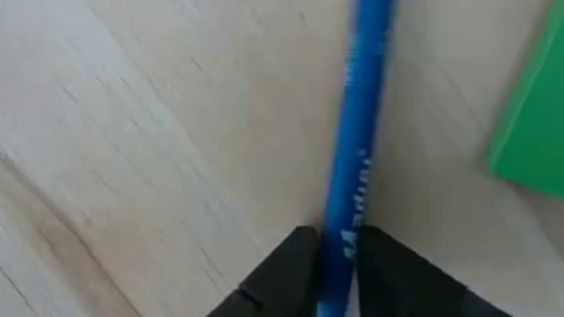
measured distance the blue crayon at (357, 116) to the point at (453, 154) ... 2.3 cm
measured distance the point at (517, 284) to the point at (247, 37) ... 7.8 cm
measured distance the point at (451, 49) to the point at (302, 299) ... 5.9 cm
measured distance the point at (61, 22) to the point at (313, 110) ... 5.4 cm
